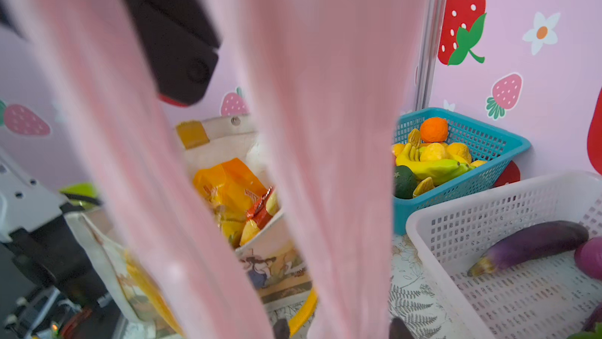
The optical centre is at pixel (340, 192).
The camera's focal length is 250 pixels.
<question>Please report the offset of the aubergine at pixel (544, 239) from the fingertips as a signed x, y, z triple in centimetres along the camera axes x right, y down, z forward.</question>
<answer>(31.7, 2.0, 29.2)</answer>
